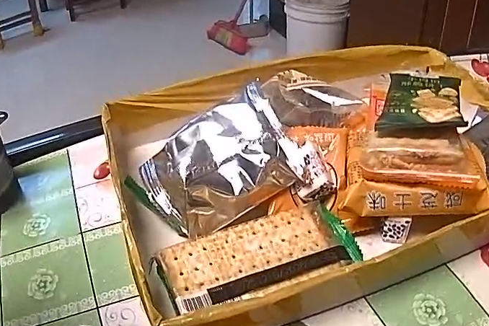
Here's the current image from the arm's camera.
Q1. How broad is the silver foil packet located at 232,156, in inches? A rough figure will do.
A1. 3 inches

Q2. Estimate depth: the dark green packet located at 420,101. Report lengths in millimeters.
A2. 247 millimeters

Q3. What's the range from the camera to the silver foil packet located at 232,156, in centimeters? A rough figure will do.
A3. 24 centimeters

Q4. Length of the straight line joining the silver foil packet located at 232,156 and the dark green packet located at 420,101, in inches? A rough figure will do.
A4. 5 inches

